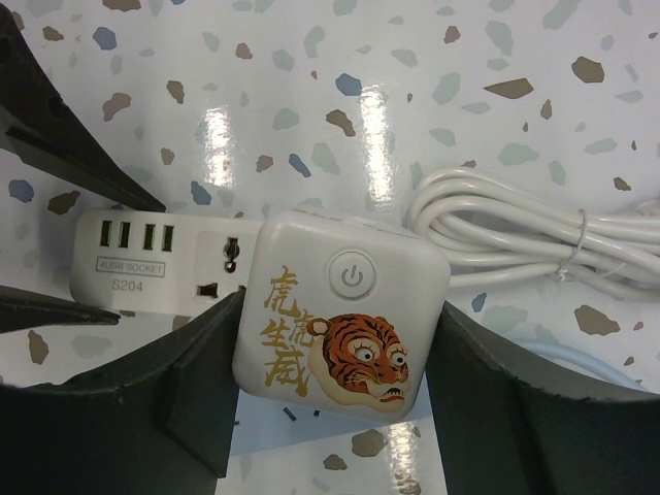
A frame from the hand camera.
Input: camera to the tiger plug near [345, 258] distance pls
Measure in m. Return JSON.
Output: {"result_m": 0.112}
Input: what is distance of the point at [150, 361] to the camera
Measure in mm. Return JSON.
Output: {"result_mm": 85}
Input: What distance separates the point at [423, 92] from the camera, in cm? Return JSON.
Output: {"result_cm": 22.8}
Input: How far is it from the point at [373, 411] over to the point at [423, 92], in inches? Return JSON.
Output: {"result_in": 7.1}
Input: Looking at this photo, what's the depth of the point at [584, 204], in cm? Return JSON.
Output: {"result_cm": 22.2}
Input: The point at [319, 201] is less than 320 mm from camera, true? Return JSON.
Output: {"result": true}
